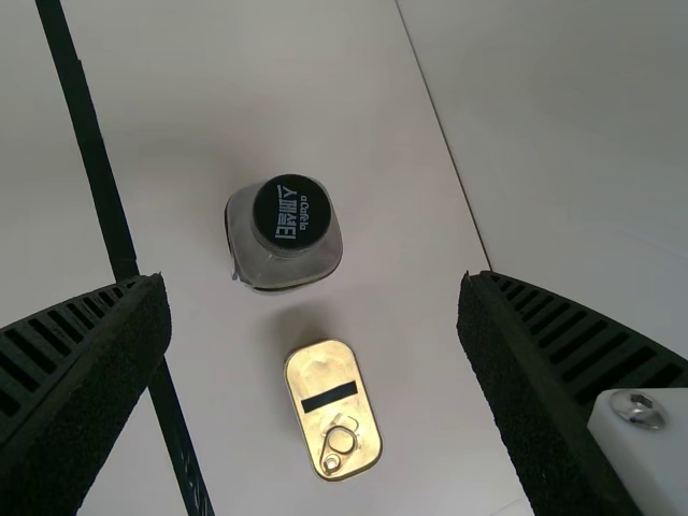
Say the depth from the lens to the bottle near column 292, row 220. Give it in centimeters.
about 20.7 cm

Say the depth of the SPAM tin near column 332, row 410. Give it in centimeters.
about 31.5 cm

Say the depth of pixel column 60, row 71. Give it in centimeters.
about 35.0 cm

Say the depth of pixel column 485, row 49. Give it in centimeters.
about 33.8 cm

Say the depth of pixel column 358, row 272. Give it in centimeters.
about 38.0 cm

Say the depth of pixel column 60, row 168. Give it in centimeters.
about 34.0 cm

